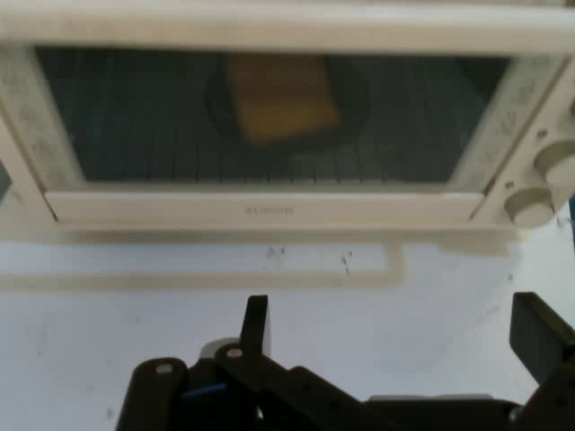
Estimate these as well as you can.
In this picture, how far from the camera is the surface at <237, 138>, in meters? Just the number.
0.336

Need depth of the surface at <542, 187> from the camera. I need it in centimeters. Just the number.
37.3

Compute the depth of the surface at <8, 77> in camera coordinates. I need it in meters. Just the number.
0.291

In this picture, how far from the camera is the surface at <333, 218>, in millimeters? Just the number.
394

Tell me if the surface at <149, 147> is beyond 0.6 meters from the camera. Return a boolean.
false

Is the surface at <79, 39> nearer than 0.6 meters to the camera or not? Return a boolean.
true

